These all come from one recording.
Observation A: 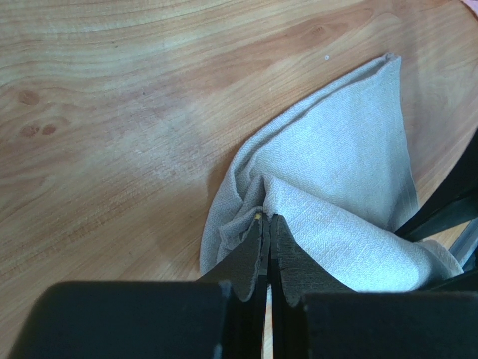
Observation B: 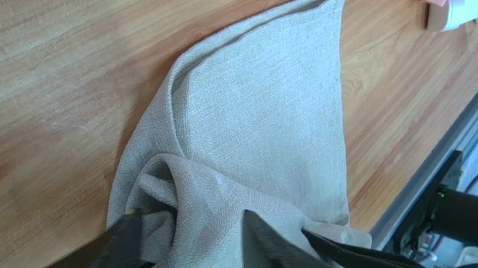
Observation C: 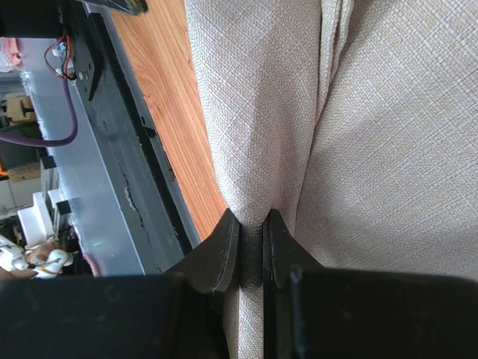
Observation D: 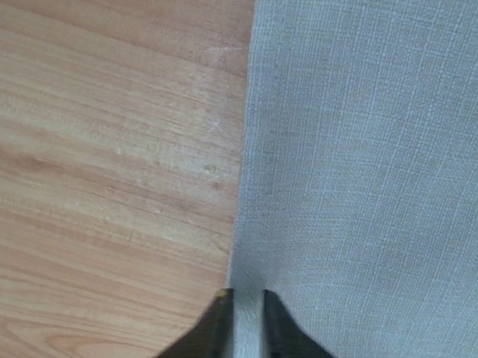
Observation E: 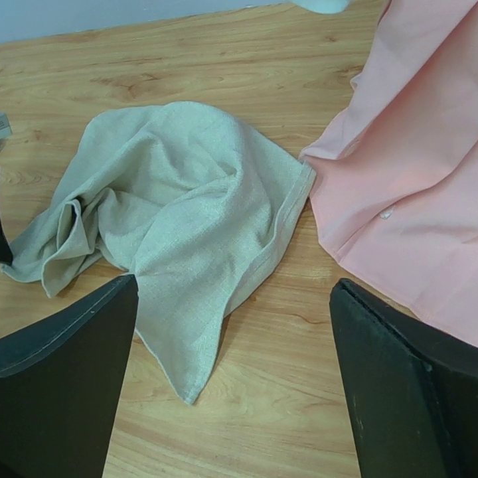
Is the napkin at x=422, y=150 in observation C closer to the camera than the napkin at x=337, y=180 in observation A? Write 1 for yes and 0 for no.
1
